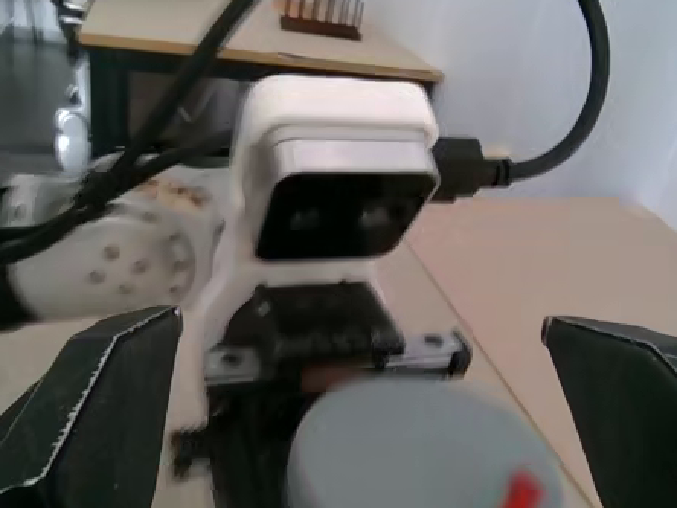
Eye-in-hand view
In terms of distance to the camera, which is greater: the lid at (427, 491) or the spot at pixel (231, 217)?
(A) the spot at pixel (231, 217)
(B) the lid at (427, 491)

A

